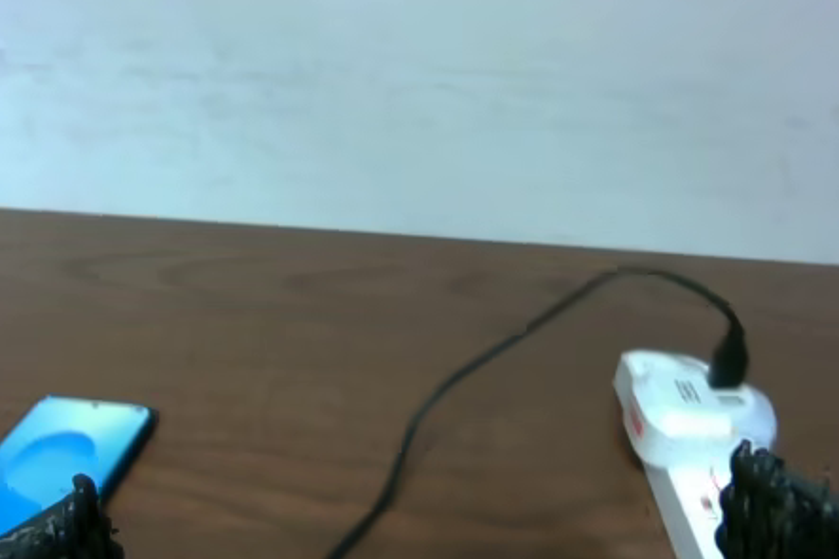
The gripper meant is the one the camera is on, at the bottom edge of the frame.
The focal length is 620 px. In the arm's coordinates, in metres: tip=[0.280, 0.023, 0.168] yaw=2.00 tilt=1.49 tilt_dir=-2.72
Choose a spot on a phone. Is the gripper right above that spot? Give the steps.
Phone: at (78, 436)
Going straight down, the gripper lands: below the picture
Error right in the picture ≈ -0.173 m
Error up in the picture ≈ 0.198 m
Picture right, in the arm's axes = (cos(yaw), sin(yaw)) = (cos(2.00), sin(2.00)) = (-0.416, 0.909)
Picture up, in the arm's axes = (-sin(yaw), cos(yaw)) = (-0.909, -0.416)
Move = error right × picture right + error up × picture up = -0.173 × (-0.416, 0.909) + 0.198 × (-0.909, -0.416) = (-0.108, -0.240) m
Target = tip + move = (0.280, 0.023) + (-0.108, -0.240) = (0.172, -0.217) m
Length of the move = √((-0.108)² + (-0.240)²) = 0.263 m
Lined up (within 0.02 m)? 0.263 ≥ 0.02, so no
